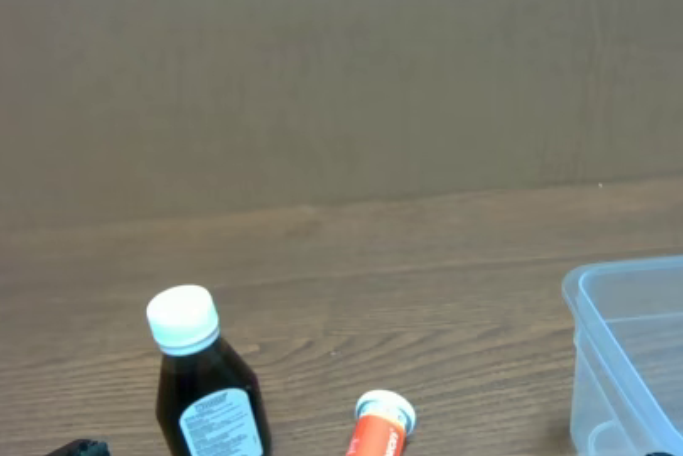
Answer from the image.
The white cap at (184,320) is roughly 2.9 cm across.
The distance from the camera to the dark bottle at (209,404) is 26.7 cm.
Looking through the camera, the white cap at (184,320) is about 25.1 cm away.
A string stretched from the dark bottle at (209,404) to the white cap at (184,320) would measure 4.5 cm.
